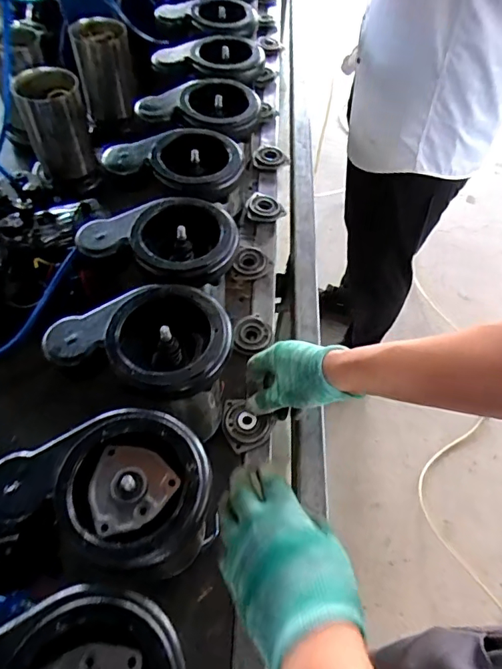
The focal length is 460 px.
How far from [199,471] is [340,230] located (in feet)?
4.909

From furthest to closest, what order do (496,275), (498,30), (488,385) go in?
1. (496,275)
2. (498,30)
3. (488,385)

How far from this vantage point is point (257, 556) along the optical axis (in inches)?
13.98

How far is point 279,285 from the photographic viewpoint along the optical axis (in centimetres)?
84.5

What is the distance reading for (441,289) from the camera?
5.520 ft

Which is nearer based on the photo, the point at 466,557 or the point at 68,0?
the point at 68,0

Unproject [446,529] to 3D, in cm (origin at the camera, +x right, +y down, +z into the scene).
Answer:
(53.7, 53.5, 127.5)

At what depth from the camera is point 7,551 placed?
1.224 ft

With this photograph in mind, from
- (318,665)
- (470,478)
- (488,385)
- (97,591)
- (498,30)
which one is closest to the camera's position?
(318,665)

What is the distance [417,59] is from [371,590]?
119.8 cm

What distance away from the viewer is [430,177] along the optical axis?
90.1cm

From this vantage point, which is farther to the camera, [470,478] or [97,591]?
[470,478]

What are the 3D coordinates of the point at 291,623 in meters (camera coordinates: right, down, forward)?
(0.028, 0.198, 0.318)

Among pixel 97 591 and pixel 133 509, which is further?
pixel 133 509

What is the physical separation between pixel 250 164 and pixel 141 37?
29.4 centimetres

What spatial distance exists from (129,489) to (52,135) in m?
0.575

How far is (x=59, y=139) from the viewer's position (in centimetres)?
70.0

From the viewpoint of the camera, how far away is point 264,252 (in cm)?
71.7

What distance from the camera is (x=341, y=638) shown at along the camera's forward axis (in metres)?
0.298

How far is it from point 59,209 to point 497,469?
1.291 metres

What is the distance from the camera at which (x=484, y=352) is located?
0.407 meters

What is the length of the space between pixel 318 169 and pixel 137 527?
179.9cm

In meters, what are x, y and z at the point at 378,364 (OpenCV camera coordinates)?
(0.125, 0.030, 0.453)
